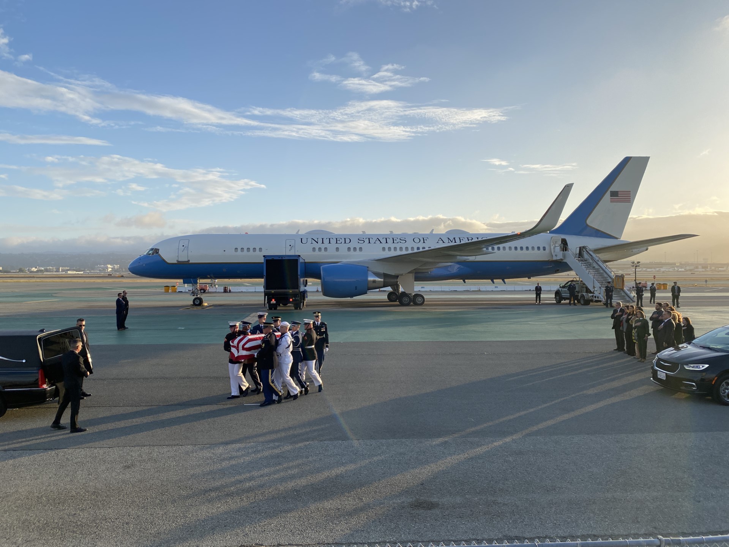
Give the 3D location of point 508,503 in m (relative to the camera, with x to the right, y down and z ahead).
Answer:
(1.64, 2.62, 5.46)

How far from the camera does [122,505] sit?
17.9 ft

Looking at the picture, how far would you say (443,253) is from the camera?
28.2 metres

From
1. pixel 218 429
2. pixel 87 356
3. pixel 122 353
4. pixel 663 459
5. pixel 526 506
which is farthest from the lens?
pixel 122 353

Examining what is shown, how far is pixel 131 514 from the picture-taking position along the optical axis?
526cm

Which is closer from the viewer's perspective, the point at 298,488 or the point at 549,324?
the point at 298,488

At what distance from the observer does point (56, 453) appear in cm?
704

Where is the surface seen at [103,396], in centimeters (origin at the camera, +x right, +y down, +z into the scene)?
(-553, 262, 1016)

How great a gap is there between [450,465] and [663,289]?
176 feet

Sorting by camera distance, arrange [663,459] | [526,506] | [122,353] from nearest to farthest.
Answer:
[526,506] < [663,459] < [122,353]

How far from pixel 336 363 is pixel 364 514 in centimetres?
818

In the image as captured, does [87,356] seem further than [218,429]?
Yes

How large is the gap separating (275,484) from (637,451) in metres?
5.17

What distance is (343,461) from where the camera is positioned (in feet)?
21.9

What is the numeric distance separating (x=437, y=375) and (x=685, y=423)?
17.0 ft

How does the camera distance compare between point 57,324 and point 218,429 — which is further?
point 57,324

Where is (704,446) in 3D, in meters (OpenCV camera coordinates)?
(5.08, 2.58, 7.16)

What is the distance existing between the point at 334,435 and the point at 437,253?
21.0 m

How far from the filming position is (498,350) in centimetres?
1519

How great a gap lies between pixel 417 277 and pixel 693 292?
99.8 feet

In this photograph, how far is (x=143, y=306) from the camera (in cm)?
3231

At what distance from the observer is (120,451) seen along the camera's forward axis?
7.12m

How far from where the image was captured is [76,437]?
25.6 feet
